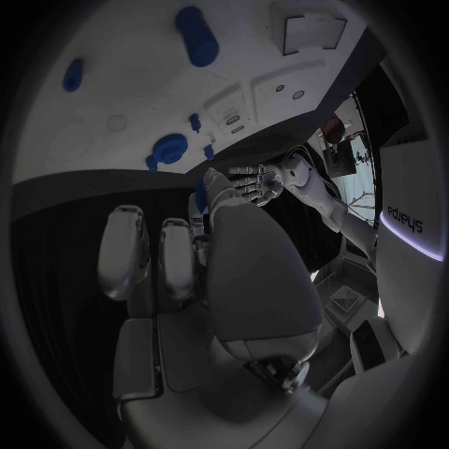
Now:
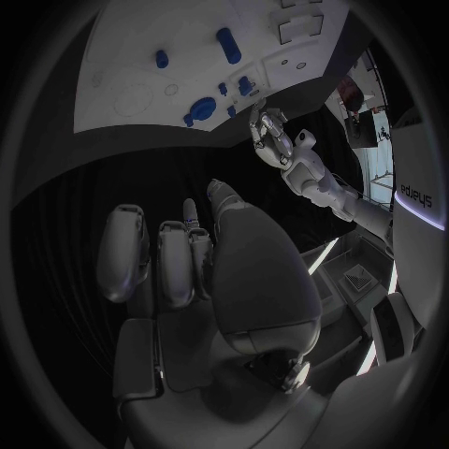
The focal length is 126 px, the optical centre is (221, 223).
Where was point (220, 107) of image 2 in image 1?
[193, 146]
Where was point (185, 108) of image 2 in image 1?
[145, 148]
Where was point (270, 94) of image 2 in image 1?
[257, 130]
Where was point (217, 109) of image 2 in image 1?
[189, 150]
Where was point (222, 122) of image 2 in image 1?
[196, 164]
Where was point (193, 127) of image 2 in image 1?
[160, 170]
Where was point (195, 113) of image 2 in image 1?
[159, 155]
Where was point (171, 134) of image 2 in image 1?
[134, 178]
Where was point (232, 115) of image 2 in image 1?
[209, 156]
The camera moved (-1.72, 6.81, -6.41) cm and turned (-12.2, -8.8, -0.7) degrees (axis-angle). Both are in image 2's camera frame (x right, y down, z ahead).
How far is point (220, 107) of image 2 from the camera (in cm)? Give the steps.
Same point in image 1: (193, 146)
Lens distortion: too large to triangulate
Depth ≈ 27.4 cm
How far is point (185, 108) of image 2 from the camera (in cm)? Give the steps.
Same point in image 1: (145, 148)
Lens distortion: too large to triangulate
Depth ≈ 22.0 cm
